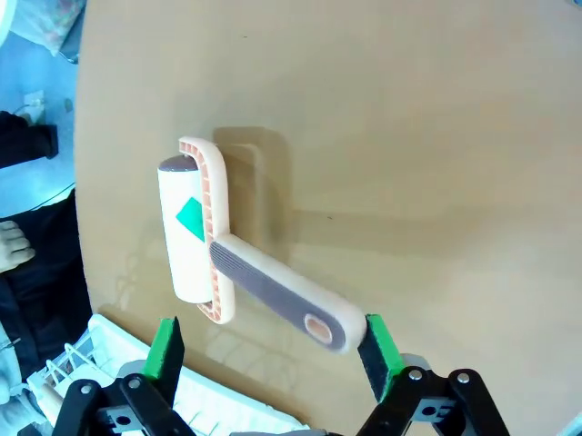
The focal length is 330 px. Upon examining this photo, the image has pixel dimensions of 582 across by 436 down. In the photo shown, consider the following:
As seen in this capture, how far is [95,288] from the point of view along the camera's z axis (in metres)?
0.322

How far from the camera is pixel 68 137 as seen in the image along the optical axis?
1147mm

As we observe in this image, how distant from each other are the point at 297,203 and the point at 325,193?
0.017m

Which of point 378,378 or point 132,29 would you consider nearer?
point 378,378

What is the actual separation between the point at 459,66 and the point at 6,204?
98.85 inches

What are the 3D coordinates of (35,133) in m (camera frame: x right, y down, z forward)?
(-1.117, -0.396, 1.086)

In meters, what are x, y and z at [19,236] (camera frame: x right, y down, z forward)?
(-0.552, 0.025, 0.506)

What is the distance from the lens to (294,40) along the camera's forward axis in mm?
154

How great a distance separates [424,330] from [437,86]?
0.136 meters

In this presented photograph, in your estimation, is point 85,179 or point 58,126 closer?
point 85,179

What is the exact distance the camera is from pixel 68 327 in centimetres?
63.6

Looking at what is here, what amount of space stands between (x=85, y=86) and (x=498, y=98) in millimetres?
302

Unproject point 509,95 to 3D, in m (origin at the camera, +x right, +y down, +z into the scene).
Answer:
(0.101, -0.060, 0.120)

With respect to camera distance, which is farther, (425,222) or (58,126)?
(58,126)

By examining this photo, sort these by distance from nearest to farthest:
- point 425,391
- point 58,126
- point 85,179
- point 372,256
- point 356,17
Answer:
point 425,391
point 356,17
point 372,256
point 85,179
point 58,126

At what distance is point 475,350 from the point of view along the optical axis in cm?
16.9

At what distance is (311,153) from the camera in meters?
0.172

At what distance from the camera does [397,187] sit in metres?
0.160

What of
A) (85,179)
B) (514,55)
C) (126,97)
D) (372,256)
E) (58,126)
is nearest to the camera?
(514,55)

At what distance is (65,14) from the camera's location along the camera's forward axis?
0.529m

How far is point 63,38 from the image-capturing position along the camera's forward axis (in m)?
0.585

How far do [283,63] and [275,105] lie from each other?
0.024 meters

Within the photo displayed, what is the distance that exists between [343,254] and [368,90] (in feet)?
0.299
